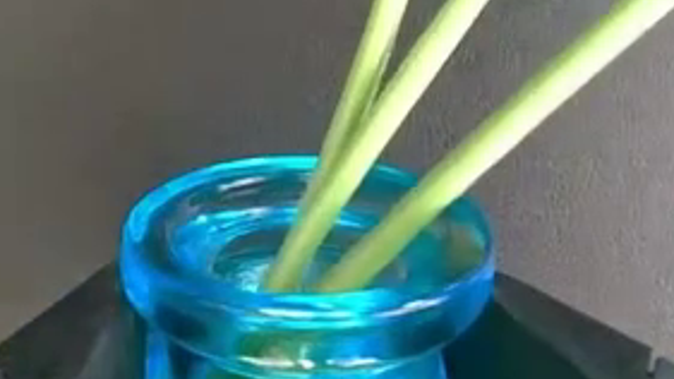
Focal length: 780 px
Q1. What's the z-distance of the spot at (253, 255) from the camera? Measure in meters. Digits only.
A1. 0.111

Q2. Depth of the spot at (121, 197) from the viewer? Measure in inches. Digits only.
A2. 6.0

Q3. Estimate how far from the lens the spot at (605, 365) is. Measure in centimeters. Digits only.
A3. 7.7

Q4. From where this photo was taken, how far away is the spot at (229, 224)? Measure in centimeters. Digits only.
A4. 11.1

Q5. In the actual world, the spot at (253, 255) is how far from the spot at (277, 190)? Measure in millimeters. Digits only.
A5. 11

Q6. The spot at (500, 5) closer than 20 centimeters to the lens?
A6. yes

